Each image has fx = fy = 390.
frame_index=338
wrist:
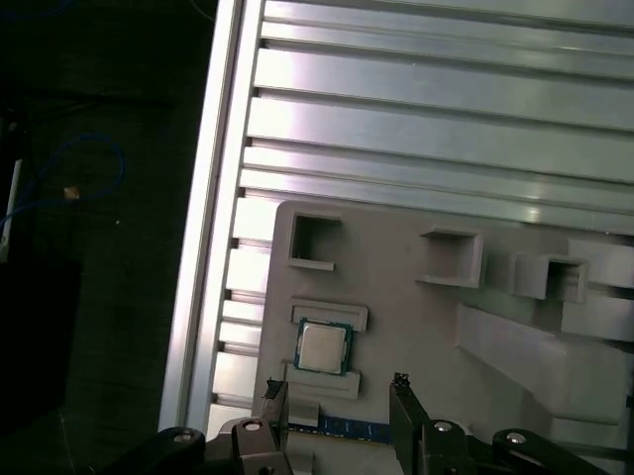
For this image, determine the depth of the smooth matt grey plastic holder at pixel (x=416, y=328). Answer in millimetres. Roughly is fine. 288 millimetres
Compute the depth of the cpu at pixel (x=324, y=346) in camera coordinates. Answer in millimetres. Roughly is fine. 276 millimetres
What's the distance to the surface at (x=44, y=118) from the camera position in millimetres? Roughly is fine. 1169 millimetres
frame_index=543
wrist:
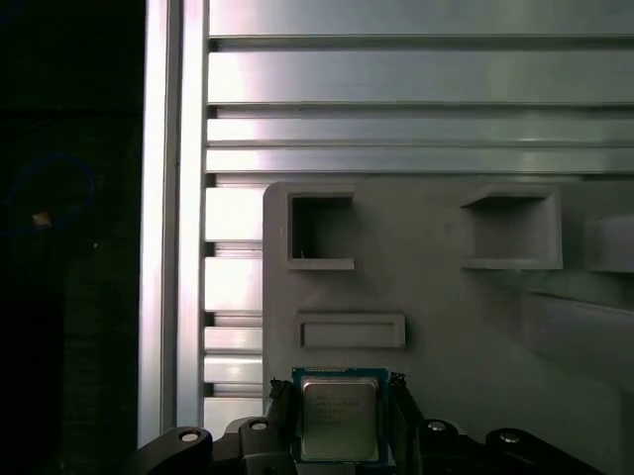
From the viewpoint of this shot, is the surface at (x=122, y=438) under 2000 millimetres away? Yes
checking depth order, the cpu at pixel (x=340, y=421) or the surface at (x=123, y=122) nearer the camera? The cpu at pixel (x=340, y=421)
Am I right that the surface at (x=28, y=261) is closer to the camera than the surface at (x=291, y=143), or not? No
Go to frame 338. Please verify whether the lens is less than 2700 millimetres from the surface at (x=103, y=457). Yes
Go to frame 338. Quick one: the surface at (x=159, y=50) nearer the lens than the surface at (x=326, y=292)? No
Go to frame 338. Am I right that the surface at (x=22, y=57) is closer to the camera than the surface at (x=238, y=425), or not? No
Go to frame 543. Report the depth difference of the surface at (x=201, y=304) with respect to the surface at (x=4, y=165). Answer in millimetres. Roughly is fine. -884 millimetres
